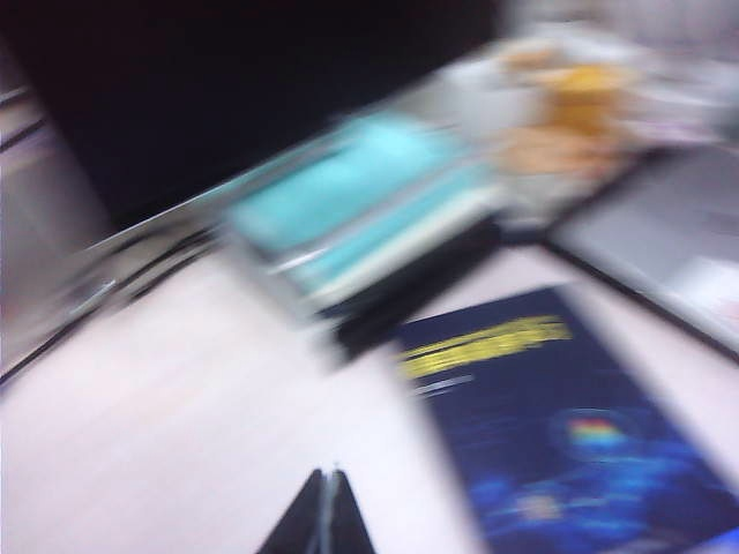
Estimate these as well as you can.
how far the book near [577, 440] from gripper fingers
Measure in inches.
15.4
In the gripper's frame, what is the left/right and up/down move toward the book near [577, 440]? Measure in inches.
right 6.7, down 9.7
